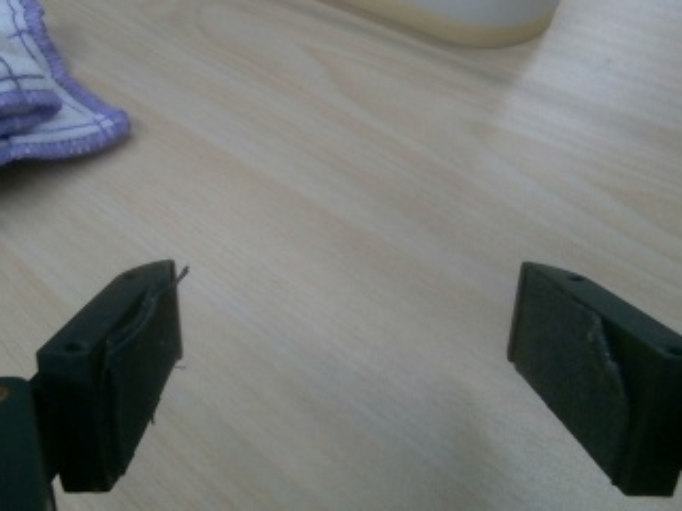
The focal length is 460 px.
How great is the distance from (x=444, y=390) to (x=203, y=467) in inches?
2.68

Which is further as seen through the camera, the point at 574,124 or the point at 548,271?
the point at 574,124

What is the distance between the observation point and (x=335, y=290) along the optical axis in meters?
0.147

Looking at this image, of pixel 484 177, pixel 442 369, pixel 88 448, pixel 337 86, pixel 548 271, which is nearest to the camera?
pixel 88 448

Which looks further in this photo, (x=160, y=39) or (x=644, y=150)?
(x=160, y=39)

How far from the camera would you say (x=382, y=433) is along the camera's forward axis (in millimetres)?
124

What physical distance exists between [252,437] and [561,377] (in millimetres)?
79

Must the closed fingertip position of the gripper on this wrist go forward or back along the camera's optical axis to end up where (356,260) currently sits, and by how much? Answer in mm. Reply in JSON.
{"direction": "forward", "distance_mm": 40}

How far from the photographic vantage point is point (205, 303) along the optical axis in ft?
0.477

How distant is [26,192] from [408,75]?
0.163m

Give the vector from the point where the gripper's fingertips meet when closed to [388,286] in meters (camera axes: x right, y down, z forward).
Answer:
(0.016, 0.003, 0.035)

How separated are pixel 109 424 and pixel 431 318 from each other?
99 millimetres

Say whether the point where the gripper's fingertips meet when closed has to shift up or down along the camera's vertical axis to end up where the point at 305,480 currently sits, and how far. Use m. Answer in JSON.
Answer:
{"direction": "down", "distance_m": 0.051}

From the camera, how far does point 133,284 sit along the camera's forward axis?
0.081m

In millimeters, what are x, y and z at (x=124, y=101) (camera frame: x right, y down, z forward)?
(-96, -69, 198)

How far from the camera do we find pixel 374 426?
12.5 centimetres

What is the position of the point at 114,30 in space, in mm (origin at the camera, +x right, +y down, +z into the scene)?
(-116, -116, 227)

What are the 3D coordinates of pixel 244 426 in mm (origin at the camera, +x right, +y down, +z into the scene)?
(-27, 47, 125)

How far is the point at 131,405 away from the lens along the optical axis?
6.8 centimetres

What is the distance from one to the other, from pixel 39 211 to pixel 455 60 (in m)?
0.181

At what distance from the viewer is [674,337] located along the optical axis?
0.233ft

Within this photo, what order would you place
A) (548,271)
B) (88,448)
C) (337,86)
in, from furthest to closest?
(337,86), (548,271), (88,448)

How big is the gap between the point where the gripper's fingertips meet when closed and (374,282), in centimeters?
3.7

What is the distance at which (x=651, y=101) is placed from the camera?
188mm

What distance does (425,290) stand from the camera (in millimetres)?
147

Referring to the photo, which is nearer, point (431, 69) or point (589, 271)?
point (589, 271)

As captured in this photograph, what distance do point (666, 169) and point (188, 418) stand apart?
178mm
